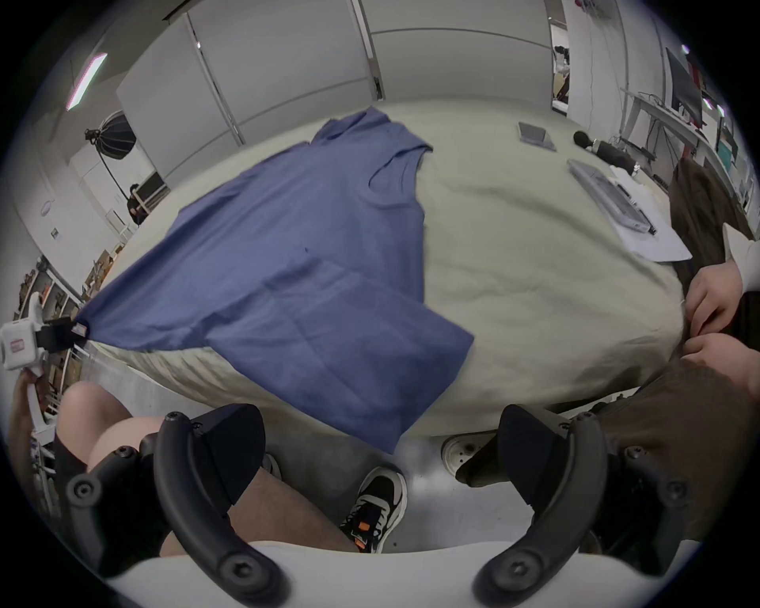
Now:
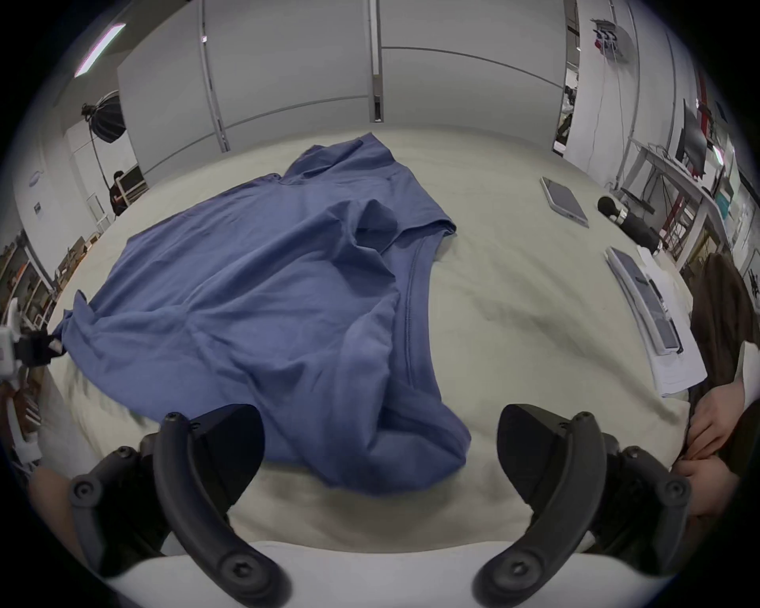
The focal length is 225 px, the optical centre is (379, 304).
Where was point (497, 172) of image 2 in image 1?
[476, 122]
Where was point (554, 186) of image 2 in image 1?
[529, 127]
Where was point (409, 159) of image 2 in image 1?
[404, 120]
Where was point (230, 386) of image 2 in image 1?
[302, 237]
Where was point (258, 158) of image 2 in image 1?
[284, 139]
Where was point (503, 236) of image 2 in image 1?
[469, 155]
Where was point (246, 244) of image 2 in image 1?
[298, 181]
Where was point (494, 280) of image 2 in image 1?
[458, 173]
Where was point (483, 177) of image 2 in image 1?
[462, 126]
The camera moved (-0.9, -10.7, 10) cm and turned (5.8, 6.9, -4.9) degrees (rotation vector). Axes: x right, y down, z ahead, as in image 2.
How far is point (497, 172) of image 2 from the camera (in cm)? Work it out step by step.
Match in image 1: (476, 122)
Lens distortion: too large to triangulate
Estimated depth ≈ 30.2 cm
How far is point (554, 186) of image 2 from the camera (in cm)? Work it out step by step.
Match in image 1: (529, 127)
Lens distortion: too large to triangulate
Estimated depth ≈ 28.3 cm
